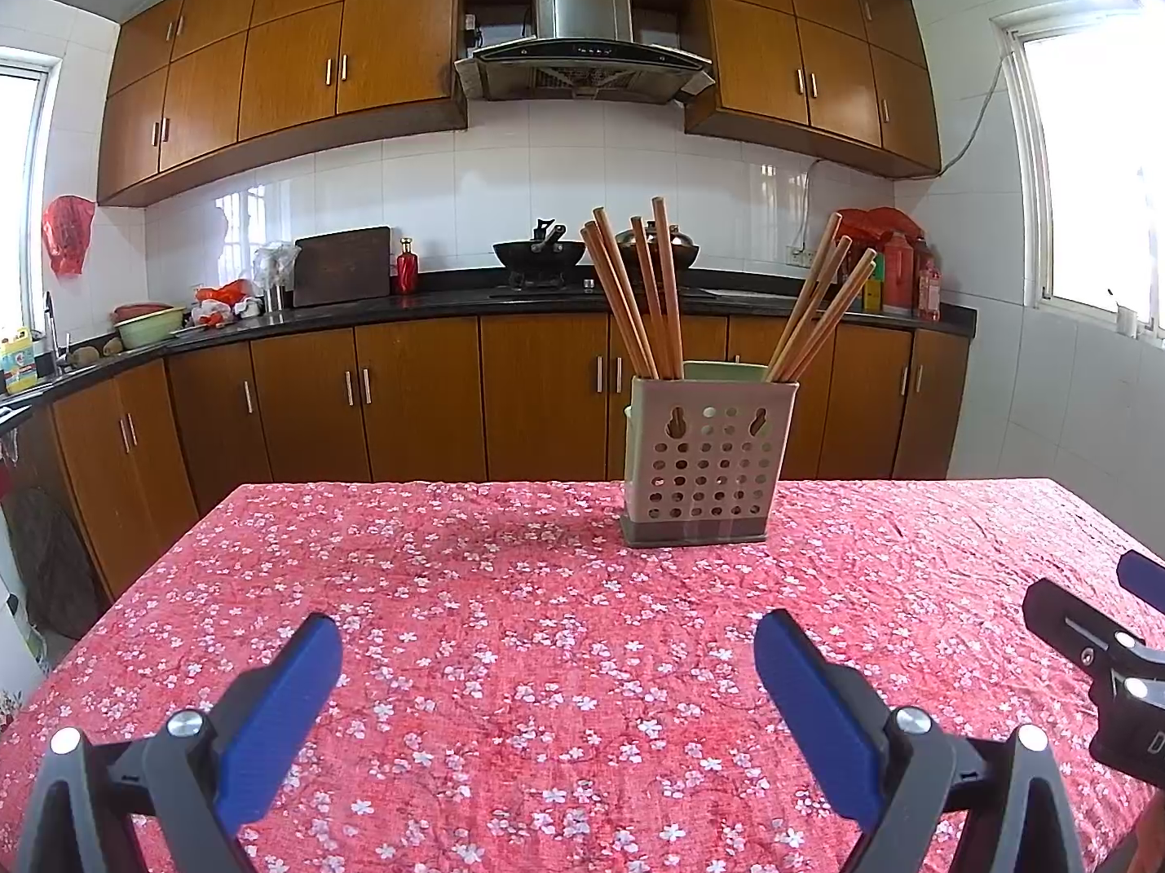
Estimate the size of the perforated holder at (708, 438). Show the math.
Real span: about 15.3 cm
Edges: (704, 544), (714, 361)
Span in the image = sqrt((714 - 704)^2 + (544 - 361)^2) = 183 px
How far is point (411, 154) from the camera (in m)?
1.625
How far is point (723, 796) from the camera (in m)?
0.192
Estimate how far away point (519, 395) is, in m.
1.471
